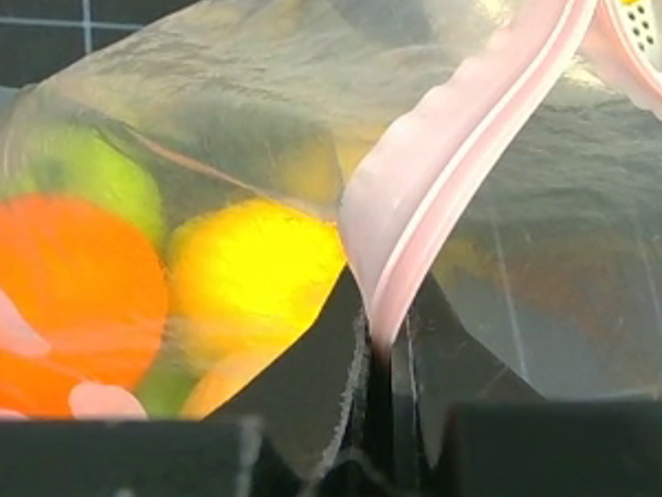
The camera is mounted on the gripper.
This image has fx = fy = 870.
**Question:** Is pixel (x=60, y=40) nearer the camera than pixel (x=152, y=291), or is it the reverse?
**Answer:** Pixel (x=152, y=291)

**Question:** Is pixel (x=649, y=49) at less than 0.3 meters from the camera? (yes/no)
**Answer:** No

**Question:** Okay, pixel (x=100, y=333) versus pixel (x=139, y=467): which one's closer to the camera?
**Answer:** Pixel (x=139, y=467)

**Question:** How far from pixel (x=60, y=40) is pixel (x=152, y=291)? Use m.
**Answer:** 0.270 meters

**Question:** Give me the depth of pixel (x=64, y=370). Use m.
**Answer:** 0.200 meters

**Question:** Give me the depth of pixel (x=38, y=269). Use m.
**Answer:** 0.197 meters

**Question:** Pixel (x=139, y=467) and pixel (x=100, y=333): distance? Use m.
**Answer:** 0.169 meters

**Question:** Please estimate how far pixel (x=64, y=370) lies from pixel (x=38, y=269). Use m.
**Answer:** 0.023 meters

